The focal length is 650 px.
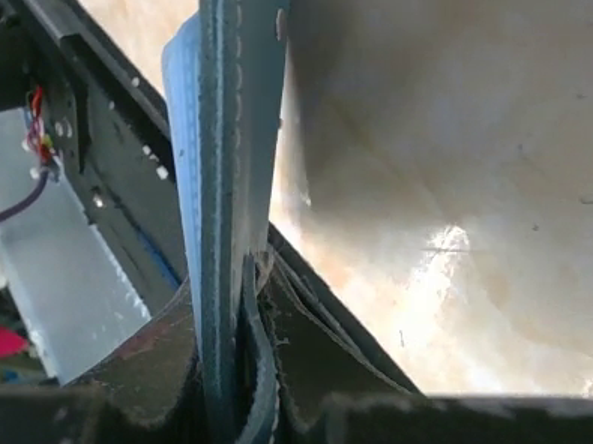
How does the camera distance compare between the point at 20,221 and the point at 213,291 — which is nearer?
the point at 213,291

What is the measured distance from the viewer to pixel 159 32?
28.6 centimetres

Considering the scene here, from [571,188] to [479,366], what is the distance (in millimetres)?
64

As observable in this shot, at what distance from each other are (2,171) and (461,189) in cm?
67.5

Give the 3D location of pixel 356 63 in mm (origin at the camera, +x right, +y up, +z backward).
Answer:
(17, 46, -185)

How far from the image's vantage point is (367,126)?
0.627 ft

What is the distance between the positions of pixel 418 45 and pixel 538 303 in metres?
0.07

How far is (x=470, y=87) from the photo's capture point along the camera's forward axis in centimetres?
15.5

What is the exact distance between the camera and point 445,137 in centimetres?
16.8

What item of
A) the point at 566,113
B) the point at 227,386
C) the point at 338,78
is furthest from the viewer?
the point at 338,78

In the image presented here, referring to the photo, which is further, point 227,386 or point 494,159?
point 494,159

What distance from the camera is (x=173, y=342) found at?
0.09m

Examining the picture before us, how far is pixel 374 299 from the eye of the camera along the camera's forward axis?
0.707 feet

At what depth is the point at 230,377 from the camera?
0.09m

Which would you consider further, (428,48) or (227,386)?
(428,48)

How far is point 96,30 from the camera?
360mm

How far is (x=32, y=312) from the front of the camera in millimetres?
830

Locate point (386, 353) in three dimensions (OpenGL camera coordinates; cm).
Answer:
(2.9, -4.3, -22.0)

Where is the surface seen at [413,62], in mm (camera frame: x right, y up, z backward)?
(30, 41, -167)

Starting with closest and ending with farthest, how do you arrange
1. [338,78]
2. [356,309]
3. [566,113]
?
1. [566,113]
2. [338,78]
3. [356,309]

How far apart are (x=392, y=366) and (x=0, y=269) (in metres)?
0.88

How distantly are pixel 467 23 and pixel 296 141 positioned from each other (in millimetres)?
85

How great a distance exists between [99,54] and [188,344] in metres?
0.32
